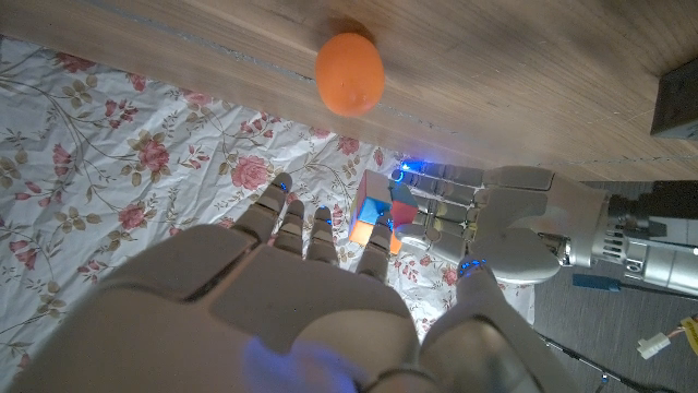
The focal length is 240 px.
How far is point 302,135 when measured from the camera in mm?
633

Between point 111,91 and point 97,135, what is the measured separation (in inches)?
3.42

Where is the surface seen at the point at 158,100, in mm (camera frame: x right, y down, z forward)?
(-408, -202, 513)

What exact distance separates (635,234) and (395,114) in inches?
13.65

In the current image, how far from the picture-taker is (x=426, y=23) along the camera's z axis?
0.727ft

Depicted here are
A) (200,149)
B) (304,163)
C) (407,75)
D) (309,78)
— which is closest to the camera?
(407,75)

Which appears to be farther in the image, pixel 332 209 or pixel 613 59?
pixel 332 209

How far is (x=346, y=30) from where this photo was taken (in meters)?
0.249

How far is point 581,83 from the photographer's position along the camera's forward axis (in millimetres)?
266

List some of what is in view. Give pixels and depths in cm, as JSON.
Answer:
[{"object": "ball", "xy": [349, 74], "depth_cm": 23.6}]

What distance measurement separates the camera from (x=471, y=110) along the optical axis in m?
0.382

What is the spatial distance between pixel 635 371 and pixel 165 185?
255.1cm

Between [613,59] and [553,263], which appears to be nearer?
[553,263]

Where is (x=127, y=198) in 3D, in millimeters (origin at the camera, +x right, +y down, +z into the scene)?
(-472, -14, 510)

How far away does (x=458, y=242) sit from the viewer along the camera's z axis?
0.653ft

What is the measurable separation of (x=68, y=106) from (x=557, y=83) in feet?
2.623

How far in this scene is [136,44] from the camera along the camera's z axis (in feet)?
1.191

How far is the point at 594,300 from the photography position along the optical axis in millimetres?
1739
